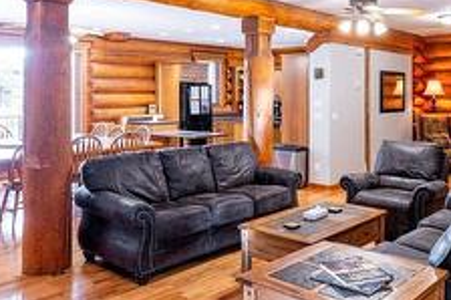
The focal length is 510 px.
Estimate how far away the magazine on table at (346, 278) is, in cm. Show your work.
Edge pixels: (319, 263), (388, 289)
Actual size ≈ 30.7 cm
Apparent size = √((388 − 319)² + (289 − 263)²) = 74 px
Distance = focal length × actual size / apparent size = 510 × 30.7 / 74 = 211.6 cm
